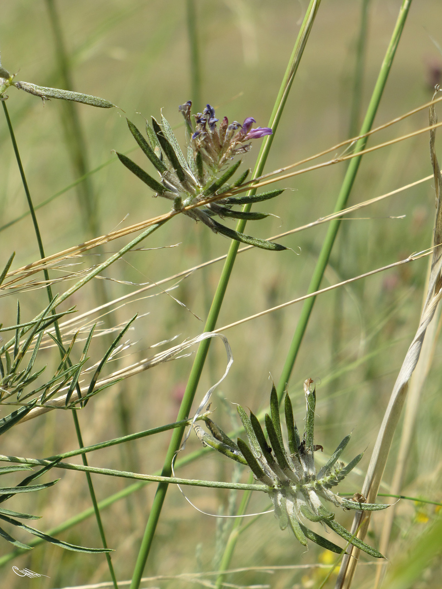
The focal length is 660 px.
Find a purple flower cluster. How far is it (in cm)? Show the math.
Position in the image: (218, 137)
Edge pixels: (188, 129), (270, 134)
Apparent size = sqrt((270 - 188)^2 + (134 - 129)^2) = 82 px
Actual size ≈ 1.7 cm
Distance = focal length * actual size / apparent size = 660 * 1.7 / 82 = 13.7 cm
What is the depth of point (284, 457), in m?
0.134
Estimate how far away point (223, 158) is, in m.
0.135
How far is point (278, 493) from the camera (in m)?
0.137
